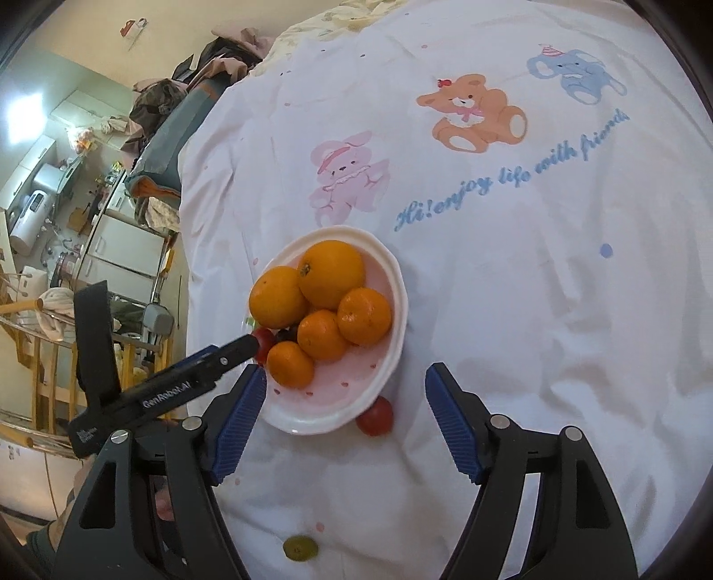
I'd like to know the distance between the spot at pixel <532, 96> and the spot at pixel <284, 184>. Measure in cm. approx 33.1 cm
How far would I have to move to get from the spot at pixel <317, 334> to the spot at pixel <142, 444> in a straight line (cm)? About 16.6 cm.
Quick one: depth of the spot at pixel <118, 279> (cm)? 179.4 cm from the camera.
Which sits in front relative to the camera, the spot at pixel <142, 444> or the spot at pixel <376, 86>? That would be the spot at pixel <142, 444>.
